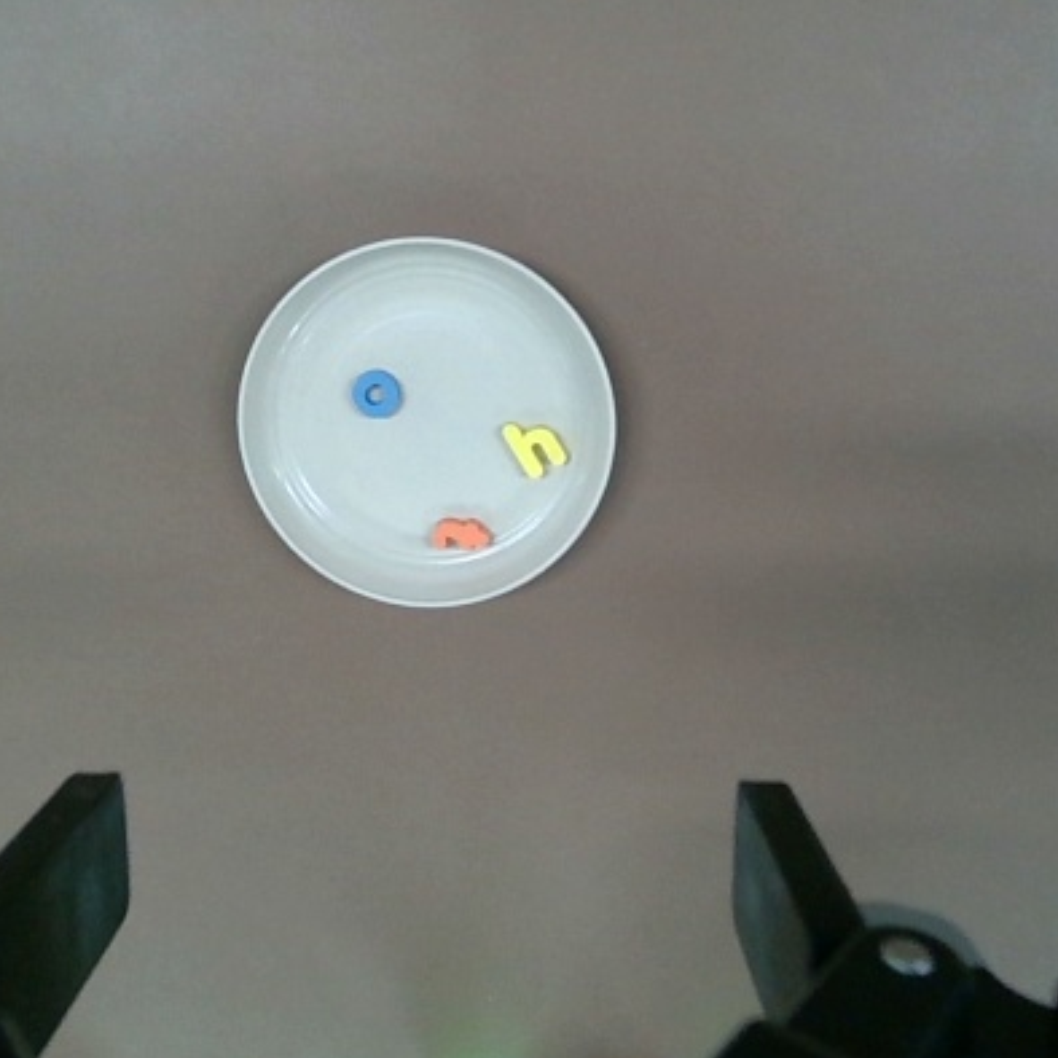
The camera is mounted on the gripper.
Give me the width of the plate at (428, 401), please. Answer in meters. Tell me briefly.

The true width of the plate at (428, 401) is 0.198 m.

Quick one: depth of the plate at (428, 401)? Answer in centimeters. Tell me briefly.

The distance from the camera to the plate at (428, 401) is 56.4 cm.

